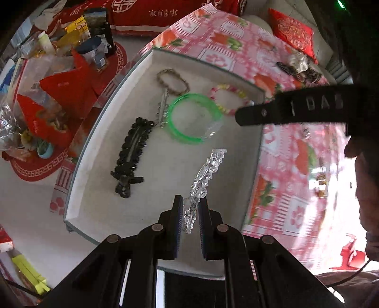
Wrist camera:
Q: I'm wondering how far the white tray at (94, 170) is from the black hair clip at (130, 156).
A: My estimate is 5.6 centimeters.
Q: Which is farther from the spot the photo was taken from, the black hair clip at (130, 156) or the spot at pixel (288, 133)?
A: Farther: the spot at pixel (288, 133)
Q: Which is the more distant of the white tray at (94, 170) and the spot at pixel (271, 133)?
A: Farther: the spot at pixel (271, 133)
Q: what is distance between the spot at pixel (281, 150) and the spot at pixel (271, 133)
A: The distance is about 3.6 centimeters.
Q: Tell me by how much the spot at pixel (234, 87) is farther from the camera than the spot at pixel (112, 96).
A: The spot at pixel (234, 87) is 6.8 centimeters farther back.
